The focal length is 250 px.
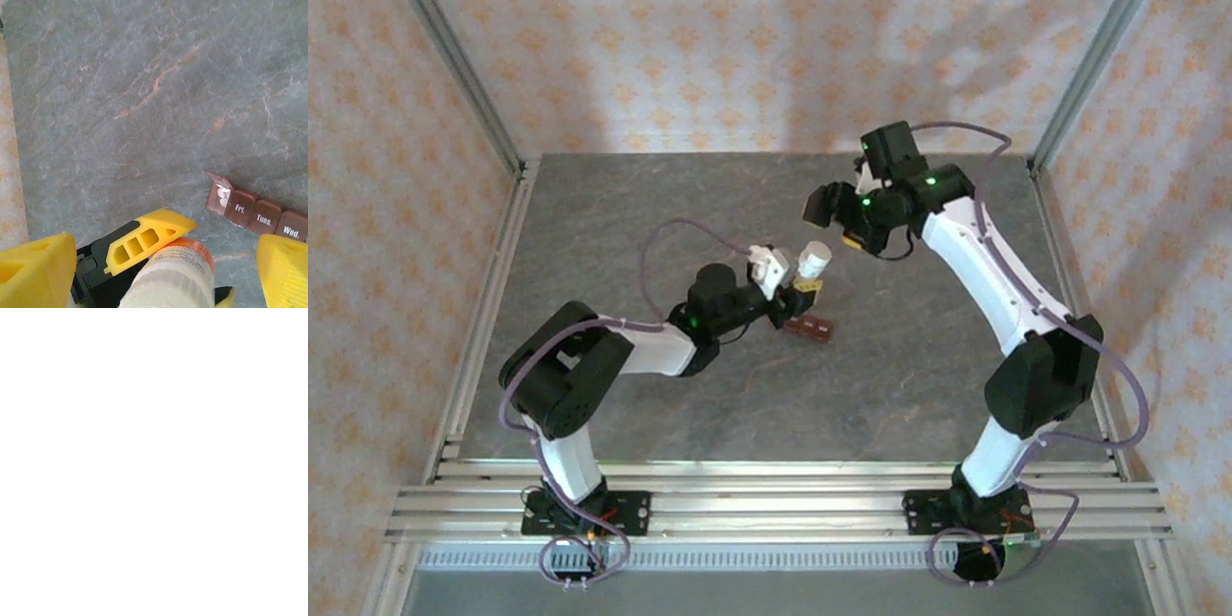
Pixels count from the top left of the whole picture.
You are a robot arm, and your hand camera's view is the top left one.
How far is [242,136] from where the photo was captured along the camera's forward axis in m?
0.299

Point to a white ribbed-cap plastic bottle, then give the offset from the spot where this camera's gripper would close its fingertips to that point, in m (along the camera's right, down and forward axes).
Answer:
[171, 282], offset (0.003, 0.021, 0.013)

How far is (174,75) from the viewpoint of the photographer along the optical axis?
34.8 centimetres

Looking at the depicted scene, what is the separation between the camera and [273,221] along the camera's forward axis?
0.264 meters

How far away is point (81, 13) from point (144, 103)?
0.220m

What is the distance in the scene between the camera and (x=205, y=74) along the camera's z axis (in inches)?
12.59

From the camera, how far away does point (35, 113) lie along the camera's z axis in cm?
58.1

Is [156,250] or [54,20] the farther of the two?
[54,20]

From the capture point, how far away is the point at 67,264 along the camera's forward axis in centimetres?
8.8

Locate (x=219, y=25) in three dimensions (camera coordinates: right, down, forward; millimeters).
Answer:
(81, -157, 301)

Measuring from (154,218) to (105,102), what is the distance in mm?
309

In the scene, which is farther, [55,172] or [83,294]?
[55,172]

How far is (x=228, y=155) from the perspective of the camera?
0.311 meters

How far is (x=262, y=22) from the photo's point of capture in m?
0.272

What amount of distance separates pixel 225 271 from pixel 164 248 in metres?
0.215

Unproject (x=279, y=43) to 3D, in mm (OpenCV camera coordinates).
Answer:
(136, -120, 263)

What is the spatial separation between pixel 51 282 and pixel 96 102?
15.88 inches

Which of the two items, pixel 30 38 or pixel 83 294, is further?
pixel 30 38
